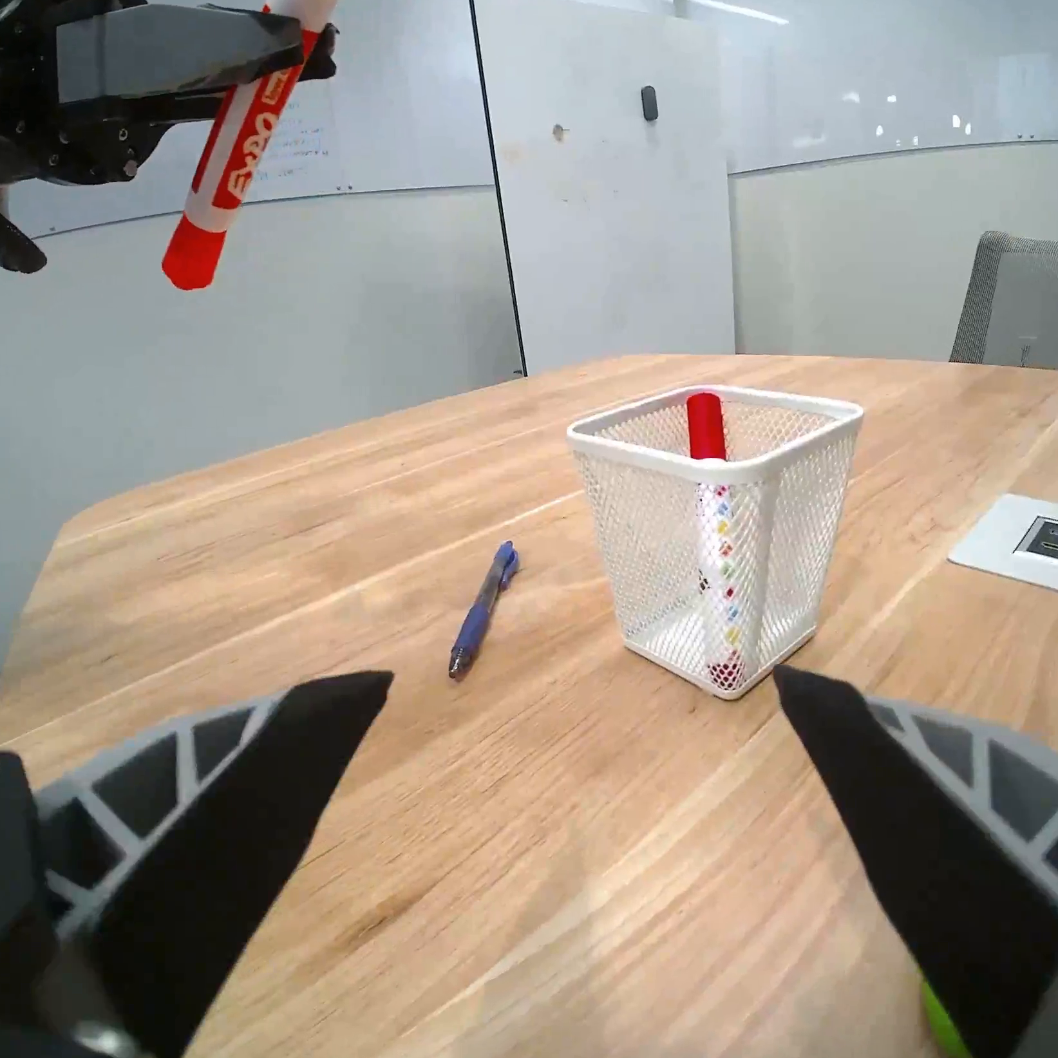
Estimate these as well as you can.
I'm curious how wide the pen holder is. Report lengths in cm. The pen holder measures 10.8 centimetres across.
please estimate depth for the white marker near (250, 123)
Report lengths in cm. In camera coordinates, the white marker near (250, 123) has a depth of 16.5 centimetres.
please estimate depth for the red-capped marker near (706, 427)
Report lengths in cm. The range from the camera to the red-capped marker near (706, 427) is 29.6 centimetres.
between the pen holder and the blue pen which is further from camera As for the pen holder and the blue pen, the farther away is the blue pen.
